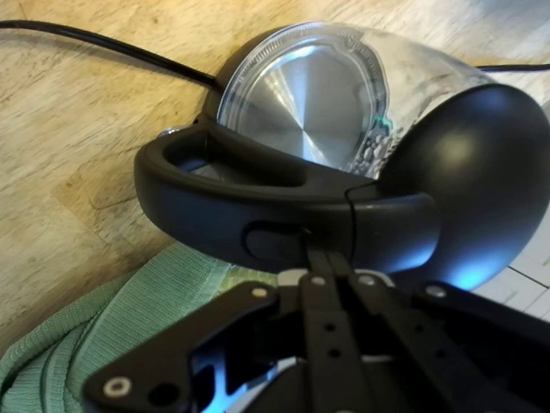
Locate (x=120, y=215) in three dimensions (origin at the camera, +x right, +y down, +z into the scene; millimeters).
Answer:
(-129, 7, 342)

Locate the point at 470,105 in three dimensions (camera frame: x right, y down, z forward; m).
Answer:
(0.085, -0.044, 0.192)

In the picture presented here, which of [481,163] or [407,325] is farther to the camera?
[481,163]

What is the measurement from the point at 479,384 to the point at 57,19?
1.000 ft

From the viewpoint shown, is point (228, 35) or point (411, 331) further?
point (228, 35)

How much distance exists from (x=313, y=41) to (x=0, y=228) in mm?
270

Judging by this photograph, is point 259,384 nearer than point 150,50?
Yes

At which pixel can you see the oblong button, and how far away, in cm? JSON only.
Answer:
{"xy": [271, 242], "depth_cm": 18.5}

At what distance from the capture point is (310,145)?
1.071 ft

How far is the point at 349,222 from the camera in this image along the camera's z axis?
0.575 feet

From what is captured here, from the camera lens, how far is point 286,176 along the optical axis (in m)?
0.219

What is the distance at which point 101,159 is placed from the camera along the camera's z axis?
0.318 m

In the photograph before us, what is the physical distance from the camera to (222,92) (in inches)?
11.46

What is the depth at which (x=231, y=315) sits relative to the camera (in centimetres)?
10.9

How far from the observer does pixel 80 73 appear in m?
0.289

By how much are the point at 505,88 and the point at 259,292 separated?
0.153 meters

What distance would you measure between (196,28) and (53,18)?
98 millimetres

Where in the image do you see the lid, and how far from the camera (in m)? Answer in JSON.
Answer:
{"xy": [481, 178], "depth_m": 0.194}

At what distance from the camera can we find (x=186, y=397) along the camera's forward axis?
0.278 feet

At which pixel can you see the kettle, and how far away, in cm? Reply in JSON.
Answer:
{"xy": [309, 114], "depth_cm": 31.7}
